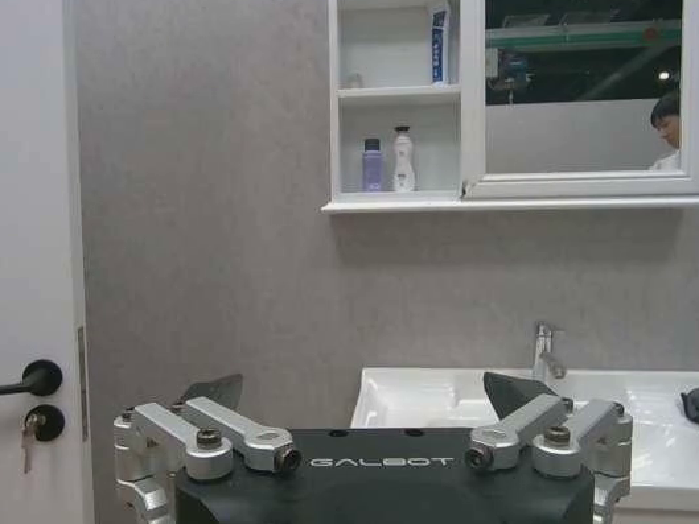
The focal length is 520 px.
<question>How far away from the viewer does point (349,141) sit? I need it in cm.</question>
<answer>99.8</answer>
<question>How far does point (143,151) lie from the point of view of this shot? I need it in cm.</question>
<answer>101.8</answer>
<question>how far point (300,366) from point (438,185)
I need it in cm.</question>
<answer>45.9</answer>
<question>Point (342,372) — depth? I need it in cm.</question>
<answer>107.4</answer>
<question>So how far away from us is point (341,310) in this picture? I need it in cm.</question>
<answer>106.1</answer>
